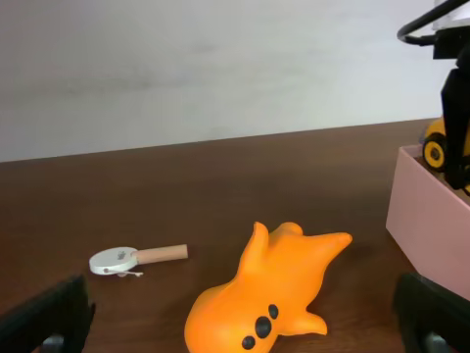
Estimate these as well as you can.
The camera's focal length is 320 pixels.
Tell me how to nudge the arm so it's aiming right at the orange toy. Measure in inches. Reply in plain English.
In the wrist camera view, aligning the jaws with the orange toy takes a move of 0.1 in right and 4.0 in down.

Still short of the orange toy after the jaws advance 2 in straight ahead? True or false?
true

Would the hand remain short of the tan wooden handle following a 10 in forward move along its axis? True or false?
false

